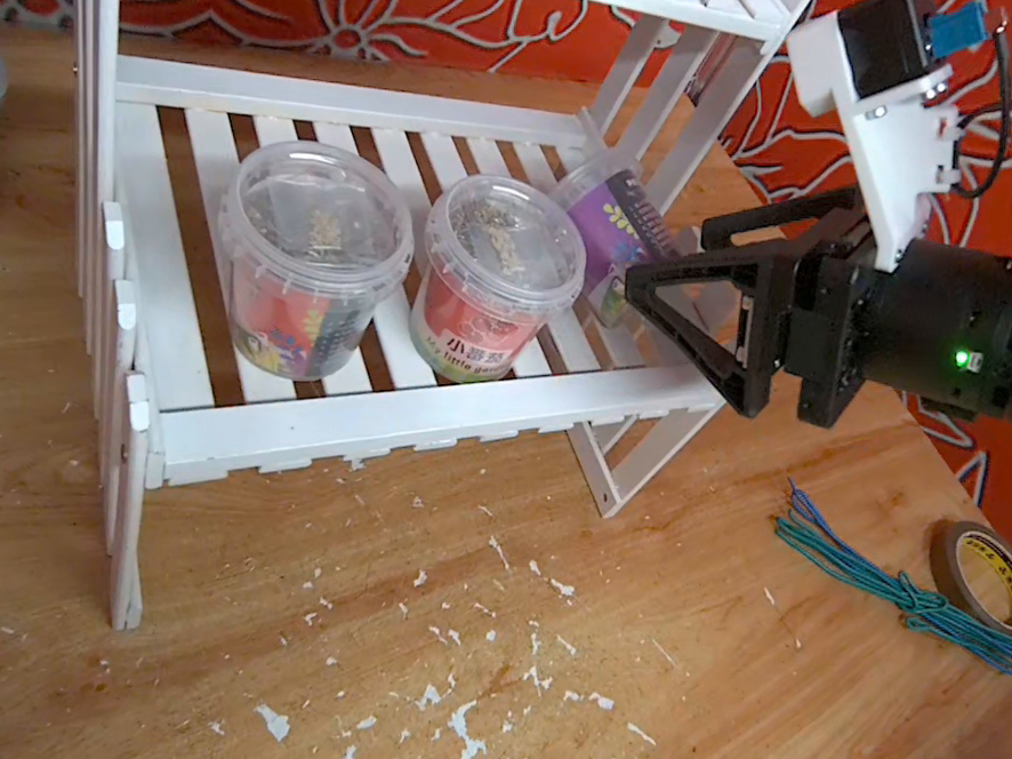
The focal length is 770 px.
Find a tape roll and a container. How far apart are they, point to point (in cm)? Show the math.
Tape roll: pixel (965, 538), depth ≈ 65.0 cm
Container: pixel (502, 277), depth ≈ 31.6 cm
Offset in the image plane ≈ 40.8 cm
Depth offset = 65.0 - 31.6 = 33.4 cm
Total distance = √(offset in the image plane² + depth offset²) = √(40.8² + 33.4²) = 52.7 cm
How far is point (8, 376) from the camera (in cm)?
39.9
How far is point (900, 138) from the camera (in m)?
0.279
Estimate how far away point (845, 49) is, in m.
0.271
